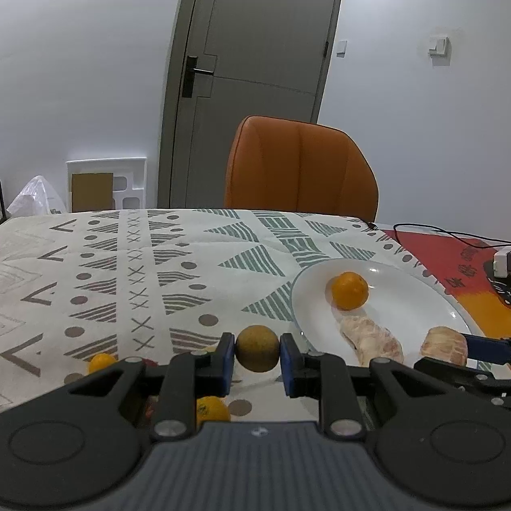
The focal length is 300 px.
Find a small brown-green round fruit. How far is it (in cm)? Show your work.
Location: (258, 344)
Edge pixels: (257, 325), (257, 372)
Apparent size = 372 − 325 = 47 px
Real size ≈ 2.3 cm
Depth = focal length × real size / apparent size = 300 × 2.3 / 47 = 14.7 cm
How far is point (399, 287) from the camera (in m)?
0.34
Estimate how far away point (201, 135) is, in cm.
149.5
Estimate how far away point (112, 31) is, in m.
1.02
